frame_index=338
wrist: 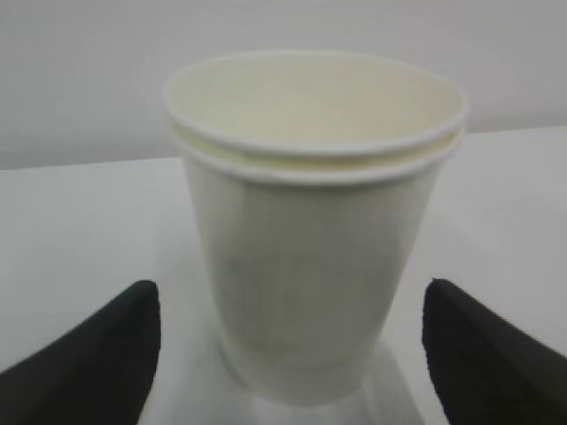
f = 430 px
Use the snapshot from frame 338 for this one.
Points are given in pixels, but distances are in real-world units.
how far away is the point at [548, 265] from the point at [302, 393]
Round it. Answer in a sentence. As the crow flies, the point at [302, 393] to the point at [548, 265] is 5 in.
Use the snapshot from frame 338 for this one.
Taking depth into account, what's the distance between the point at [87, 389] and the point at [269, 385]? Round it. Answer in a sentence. The straight-line distance between the point at [87, 389] and the point at [269, 385] is 2 in.
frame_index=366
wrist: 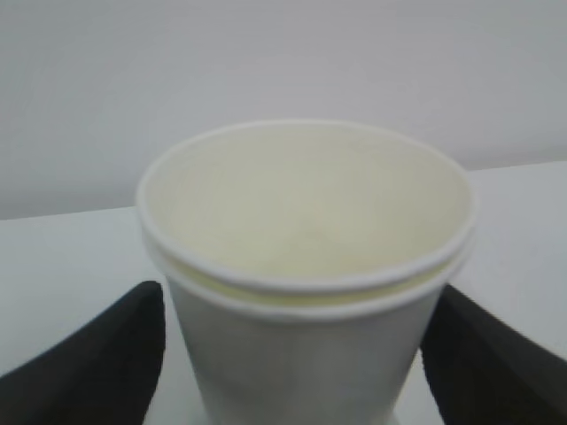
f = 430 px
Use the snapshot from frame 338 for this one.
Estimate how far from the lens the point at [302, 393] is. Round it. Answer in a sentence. From where the picture was taken, the point at [302, 393] is about 5 in away.
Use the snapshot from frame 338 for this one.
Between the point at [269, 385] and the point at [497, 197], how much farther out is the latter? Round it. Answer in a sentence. The front-to-back separation from the point at [269, 385] back to the point at [497, 197] is 4 in.
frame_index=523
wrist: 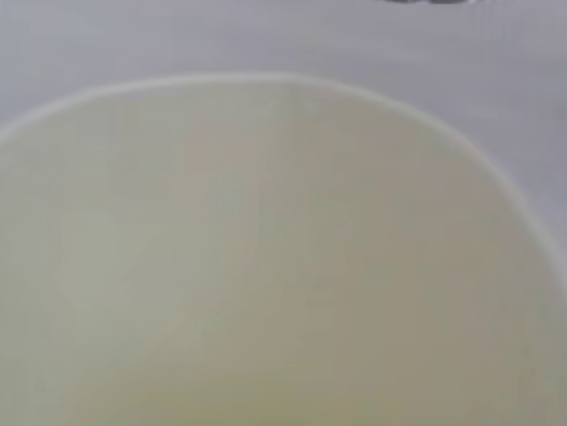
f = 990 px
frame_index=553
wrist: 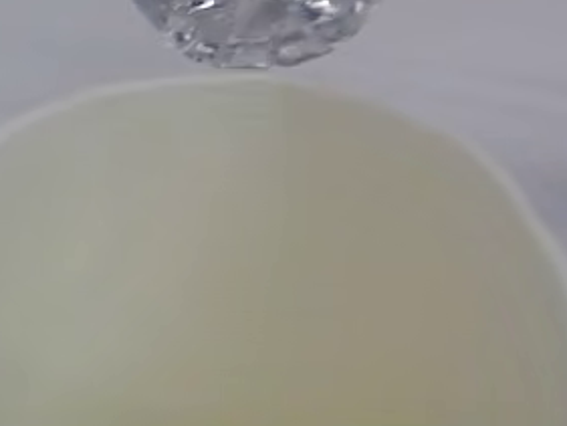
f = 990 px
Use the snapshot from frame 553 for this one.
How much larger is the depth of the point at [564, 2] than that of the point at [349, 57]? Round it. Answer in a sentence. The depth of the point at [564, 2] minus the depth of the point at [349, 57] comes out to 3 in.
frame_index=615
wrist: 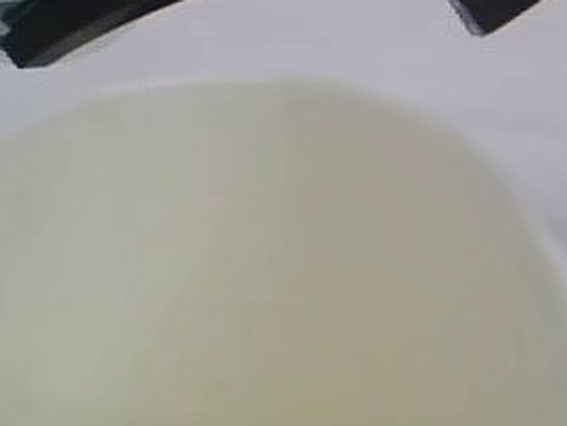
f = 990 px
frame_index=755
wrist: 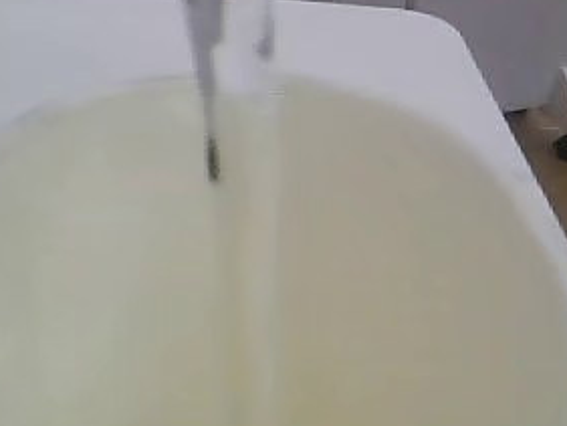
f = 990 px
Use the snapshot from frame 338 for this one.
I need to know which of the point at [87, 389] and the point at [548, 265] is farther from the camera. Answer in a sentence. Of the point at [87, 389] and the point at [548, 265], the one with the larger depth is the point at [548, 265].
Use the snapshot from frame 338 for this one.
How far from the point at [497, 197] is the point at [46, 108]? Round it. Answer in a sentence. The point at [46, 108] and the point at [497, 197] are 9 in apart.
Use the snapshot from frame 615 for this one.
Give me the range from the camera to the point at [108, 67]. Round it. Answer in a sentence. The distance from the camera to the point at [108, 67] is 14 in.
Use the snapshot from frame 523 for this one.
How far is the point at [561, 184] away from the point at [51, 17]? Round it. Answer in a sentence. The segment joining the point at [561, 184] and the point at [51, 17] has a length of 7 in.
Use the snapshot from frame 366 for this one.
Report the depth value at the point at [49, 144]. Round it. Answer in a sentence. The point at [49, 144] lies at roughly 9 in from the camera.
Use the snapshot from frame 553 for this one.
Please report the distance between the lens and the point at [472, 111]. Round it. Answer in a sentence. The distance between the lens and the point at [472, 111] is 14 in.
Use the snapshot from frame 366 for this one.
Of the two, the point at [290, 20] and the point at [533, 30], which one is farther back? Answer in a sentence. When the point at [290, 20] and the point at [533, 30] are compared by camera distance, the farther is the point at [533, 30].
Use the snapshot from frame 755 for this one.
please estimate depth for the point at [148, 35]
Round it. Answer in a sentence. The camera sees the point at [148, 35] at a depth of 17 in.
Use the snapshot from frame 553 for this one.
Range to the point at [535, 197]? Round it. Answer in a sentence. The range from the camera to the point at [535, 197] is 12 in.
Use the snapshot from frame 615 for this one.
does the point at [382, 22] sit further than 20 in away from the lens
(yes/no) No.
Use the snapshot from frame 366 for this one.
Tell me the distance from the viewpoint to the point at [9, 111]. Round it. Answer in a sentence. The depth at the point at [9, 111] is 8 in.
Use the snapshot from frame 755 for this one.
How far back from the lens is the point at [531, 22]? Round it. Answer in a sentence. The point at [531, 22] sits 67 in from the camera.
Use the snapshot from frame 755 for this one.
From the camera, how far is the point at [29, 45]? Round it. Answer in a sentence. The camera sees the point at [29, 45] at a depth of 16 in.
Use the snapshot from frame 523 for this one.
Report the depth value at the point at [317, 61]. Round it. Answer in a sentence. From where the picture was taken, the point at [317, 61] is about 13 in away.
